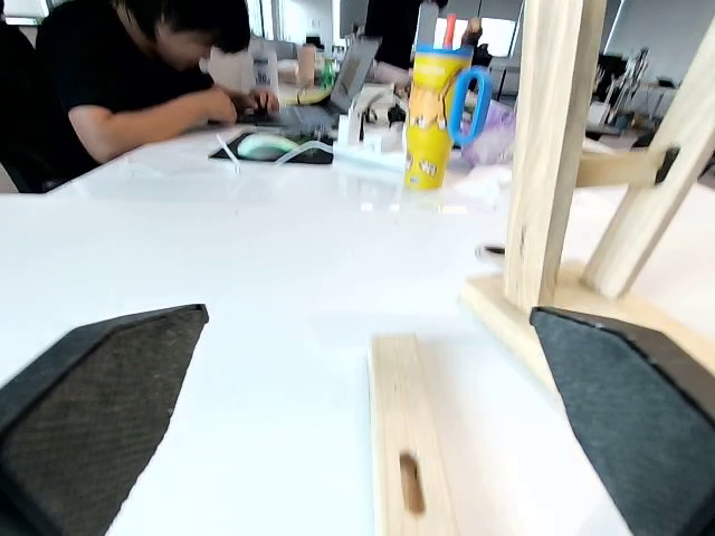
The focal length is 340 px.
### Given 8 centimeters, is the spot at pixel column 491, row 500 nearer the camera than that?
No.

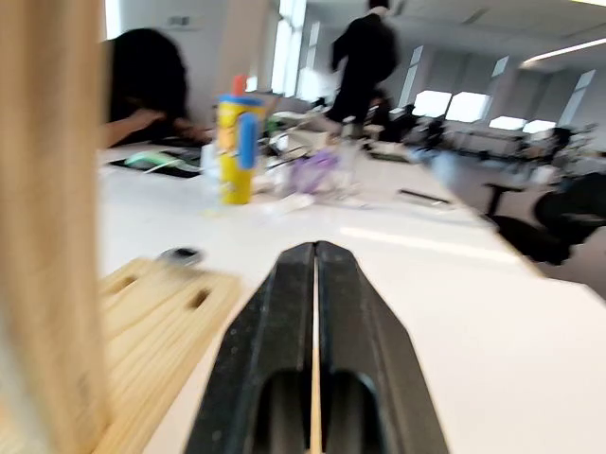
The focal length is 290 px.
### Given 60 centimeters, is the board at column 162, row 312 nearer the camera than that?
Yes.

